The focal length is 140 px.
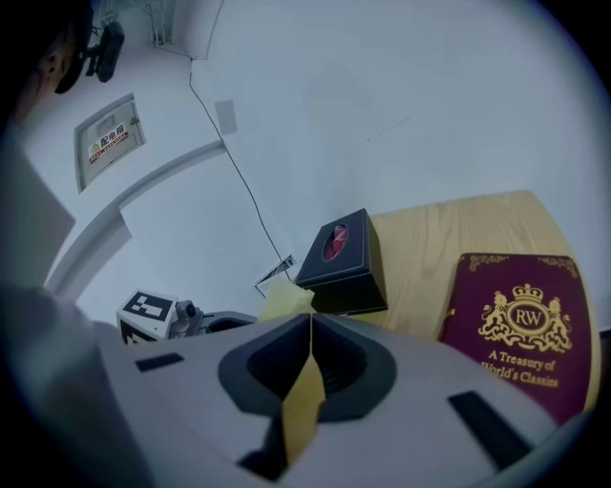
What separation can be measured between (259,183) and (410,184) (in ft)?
2.546

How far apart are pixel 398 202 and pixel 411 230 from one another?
13.8cm

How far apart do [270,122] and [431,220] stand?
0.694 meters

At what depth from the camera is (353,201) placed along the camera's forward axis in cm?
51.2

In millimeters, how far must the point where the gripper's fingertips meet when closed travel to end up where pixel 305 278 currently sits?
116

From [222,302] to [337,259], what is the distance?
73.4 centimetres

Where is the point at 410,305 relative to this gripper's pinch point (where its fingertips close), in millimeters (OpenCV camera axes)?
(155, 41, 70)

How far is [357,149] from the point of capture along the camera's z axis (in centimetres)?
38.1

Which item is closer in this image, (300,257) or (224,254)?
(224,254)

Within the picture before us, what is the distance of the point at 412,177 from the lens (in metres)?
0.327

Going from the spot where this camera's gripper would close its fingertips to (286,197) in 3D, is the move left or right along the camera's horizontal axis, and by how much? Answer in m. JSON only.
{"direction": "left", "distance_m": 0.124}

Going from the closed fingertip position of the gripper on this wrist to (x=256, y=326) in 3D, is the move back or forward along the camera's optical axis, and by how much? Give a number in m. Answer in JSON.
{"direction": "back", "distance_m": 0.028}

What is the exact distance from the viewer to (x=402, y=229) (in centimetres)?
32.8

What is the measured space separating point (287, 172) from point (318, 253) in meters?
0.524

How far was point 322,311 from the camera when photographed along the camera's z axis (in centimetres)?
24.3

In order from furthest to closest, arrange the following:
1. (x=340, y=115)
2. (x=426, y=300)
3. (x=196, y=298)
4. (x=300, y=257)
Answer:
(x=300, y=257), (x=196, y=298), (x=340, y=115), (x=426, y=300)

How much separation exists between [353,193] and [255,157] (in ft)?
2.009

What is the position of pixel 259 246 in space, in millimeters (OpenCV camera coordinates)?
(-296, 26, 800)

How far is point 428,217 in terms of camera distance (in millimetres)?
297

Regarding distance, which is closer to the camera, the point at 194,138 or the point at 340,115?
the point at 340,115

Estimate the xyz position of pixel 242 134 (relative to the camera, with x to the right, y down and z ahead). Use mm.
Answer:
(-398, -623, 675)

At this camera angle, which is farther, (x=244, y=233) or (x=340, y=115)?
(x=244, y=233)

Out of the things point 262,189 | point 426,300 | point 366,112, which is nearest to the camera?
point 426,300

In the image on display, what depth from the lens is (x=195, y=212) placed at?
1.987ft

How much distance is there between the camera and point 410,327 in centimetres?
15.2

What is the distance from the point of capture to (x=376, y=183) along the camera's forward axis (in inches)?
16.18

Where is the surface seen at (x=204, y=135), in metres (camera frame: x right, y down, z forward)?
(-0.583, -0.586, 0.577)
